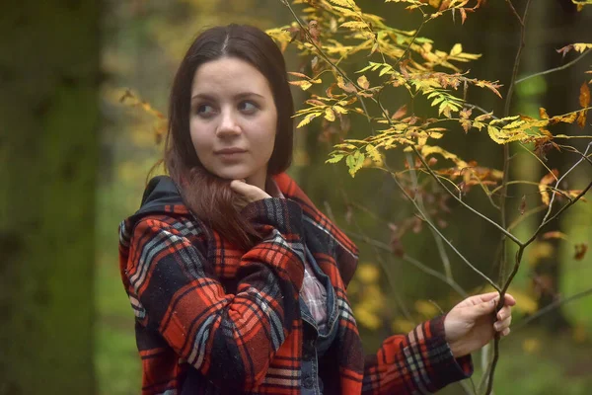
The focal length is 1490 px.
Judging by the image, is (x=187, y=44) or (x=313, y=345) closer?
(x=313, y=345)

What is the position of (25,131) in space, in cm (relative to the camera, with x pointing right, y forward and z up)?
(-137, 757, 33)

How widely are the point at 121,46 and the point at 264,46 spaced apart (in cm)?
2126

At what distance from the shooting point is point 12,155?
7531 mm

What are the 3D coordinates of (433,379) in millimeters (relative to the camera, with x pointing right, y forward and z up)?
(438, 4750, -579)

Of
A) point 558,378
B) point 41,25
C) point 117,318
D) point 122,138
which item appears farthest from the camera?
point 122,138

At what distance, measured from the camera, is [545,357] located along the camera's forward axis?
533 inches

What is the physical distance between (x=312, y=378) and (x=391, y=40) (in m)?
2.25

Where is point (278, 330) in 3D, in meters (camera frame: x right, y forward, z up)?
(-0.04, 3.79, -0.34)

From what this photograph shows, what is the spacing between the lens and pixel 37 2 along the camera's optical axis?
7484 millimetres

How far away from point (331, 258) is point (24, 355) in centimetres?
359

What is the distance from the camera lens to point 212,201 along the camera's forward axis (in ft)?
13.2

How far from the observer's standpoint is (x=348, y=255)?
15.9 ft

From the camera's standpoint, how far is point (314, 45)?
13.5ft

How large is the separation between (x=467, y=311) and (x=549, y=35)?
7.42 metres

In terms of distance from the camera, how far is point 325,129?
5.47 metres

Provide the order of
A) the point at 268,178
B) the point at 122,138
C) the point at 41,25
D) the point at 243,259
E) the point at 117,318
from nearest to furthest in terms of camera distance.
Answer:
the point at 243,259, the point at 268,178, the point at 41,25, the point at 117,318, the point at 122,138

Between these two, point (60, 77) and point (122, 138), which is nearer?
point (60, 77)

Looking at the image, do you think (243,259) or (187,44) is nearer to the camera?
(243,259)

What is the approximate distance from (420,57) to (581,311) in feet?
38.2

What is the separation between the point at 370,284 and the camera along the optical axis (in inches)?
303

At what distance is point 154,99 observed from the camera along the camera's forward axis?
84.9ft

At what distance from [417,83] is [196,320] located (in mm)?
848
